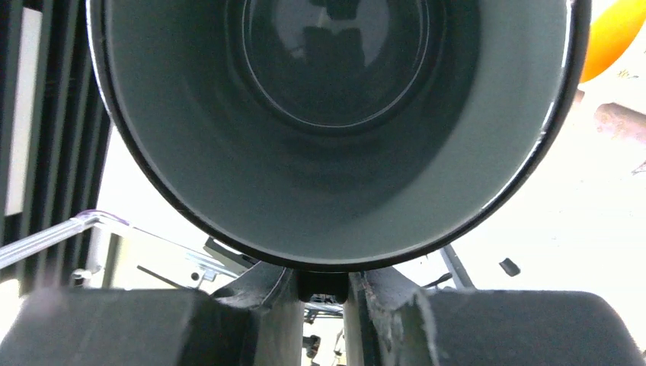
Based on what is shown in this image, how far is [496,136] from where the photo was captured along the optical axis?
8.8cm

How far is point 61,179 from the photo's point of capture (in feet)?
7.034

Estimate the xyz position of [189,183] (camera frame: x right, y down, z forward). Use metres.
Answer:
(-0.035, -0.001, 0.084)

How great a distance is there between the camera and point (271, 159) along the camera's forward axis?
4.51 inches

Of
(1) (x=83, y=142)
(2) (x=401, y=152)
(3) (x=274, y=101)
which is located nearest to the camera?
(2) (x=401, y=152)

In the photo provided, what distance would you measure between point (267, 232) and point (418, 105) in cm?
7.6

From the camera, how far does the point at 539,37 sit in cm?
7.9

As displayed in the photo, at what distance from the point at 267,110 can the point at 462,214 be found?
0.280 ft

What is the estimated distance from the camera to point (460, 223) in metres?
0.080

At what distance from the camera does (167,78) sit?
0.091 metres

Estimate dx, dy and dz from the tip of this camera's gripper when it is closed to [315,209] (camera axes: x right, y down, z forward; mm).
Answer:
(-2, -11, -48)

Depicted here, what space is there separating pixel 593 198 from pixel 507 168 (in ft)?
1.381

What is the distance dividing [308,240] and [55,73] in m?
2.454

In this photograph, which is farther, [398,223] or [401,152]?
[401,152]

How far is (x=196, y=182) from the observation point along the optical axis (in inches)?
3.38

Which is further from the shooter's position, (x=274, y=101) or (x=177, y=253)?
(x=177, y=253)

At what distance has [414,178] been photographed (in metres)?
0.103

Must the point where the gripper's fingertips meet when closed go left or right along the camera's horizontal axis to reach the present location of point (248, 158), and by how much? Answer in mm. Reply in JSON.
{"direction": "left", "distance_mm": 25}

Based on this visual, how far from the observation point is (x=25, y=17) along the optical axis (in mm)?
1564

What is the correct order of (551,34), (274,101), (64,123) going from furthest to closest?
(64,123), (274,101), (551,34)

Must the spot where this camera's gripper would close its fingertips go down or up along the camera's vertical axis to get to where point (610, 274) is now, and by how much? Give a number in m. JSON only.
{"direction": "down", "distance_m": 0.073}

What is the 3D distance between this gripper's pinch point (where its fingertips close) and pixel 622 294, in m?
0.346

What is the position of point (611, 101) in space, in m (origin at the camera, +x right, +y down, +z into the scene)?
(0.264, -0.079, 0.301)

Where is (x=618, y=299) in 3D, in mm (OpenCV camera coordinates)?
(286, 110, 320)

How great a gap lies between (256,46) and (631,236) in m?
0.406

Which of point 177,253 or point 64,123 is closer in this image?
point 177,253

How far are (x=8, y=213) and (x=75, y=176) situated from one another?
0.578 meters
